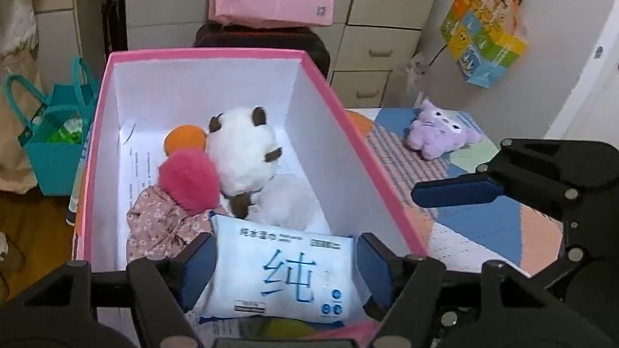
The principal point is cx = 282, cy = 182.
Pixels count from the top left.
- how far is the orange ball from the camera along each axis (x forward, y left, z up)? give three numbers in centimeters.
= (34.9, 9.3, 1.7)
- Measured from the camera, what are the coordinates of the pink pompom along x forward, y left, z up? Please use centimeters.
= (29.4, 7.8, -1.6)
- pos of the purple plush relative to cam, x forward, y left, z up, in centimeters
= (44.1, -19.6, 2.6)
